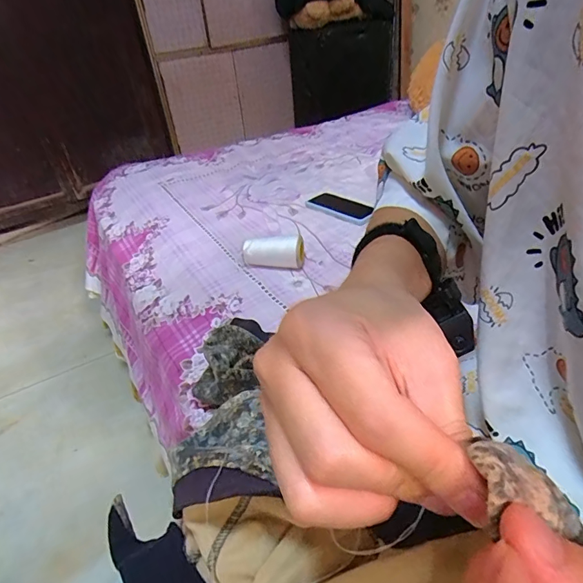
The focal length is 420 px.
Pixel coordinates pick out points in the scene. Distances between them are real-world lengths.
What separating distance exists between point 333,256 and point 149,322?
1.157ft

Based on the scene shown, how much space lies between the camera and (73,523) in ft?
2.800

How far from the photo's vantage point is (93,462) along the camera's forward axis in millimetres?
971

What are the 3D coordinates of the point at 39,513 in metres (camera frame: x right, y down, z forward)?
(-0.532, 0.467, 0.878)

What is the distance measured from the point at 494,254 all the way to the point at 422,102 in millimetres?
1237

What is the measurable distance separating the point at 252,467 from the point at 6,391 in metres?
1.155

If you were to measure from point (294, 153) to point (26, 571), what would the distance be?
3.821ft

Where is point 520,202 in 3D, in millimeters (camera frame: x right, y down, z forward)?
(150, -58, 272)

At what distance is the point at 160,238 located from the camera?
887 millimetres

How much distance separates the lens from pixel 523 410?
312 mm

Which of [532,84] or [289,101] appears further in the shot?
[289,101]

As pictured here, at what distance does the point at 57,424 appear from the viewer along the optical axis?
1.071 metres

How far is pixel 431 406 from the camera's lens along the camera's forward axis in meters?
0.153

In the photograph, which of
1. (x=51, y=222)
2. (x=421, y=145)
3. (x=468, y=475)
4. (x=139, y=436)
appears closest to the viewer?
(x=468, y=475)

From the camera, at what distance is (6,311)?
4.523ft

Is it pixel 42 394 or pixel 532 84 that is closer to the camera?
pixel 532 84

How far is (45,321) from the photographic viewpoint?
1.379 metres

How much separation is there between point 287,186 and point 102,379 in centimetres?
74.2

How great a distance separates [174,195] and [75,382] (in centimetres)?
60.5

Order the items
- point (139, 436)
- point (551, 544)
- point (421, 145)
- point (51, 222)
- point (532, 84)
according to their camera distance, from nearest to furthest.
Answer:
point (551, 544) → point (532, 84) → point (421, 145) → point (139, 436) → point (51, 222)

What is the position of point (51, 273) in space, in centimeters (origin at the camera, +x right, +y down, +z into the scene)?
(-91.1, -6.7, 158.5)

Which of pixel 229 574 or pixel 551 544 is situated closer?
pixel 551 544

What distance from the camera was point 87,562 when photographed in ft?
2.621
